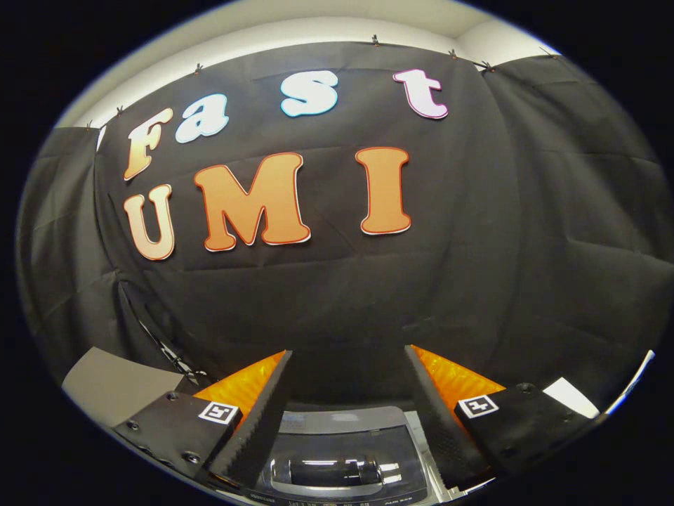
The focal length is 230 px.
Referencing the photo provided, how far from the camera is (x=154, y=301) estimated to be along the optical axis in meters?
0.910

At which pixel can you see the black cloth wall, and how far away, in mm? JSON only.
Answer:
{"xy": [524, 246], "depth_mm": 689}

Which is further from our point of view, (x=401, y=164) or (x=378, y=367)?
(x=378, y=367)

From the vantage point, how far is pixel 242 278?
78.2 cm

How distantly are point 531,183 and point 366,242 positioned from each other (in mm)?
713

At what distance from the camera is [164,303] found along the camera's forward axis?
88.5 cm

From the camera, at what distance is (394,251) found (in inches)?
30.05

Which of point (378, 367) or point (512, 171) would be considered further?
point (378, 367)

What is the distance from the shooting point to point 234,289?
79.5 centimetres

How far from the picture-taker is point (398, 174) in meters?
0.701

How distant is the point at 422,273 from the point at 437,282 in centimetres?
8.0

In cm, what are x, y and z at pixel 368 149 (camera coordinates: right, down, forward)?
(10.0, -39.0, 67.8)

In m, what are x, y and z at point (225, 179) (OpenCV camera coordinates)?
(-0.379, -0.287, 0.677)

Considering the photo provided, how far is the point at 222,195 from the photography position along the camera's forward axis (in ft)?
2.267

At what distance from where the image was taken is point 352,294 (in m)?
0.795

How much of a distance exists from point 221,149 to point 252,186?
21.2cm

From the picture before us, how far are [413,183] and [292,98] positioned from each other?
0.553 meters
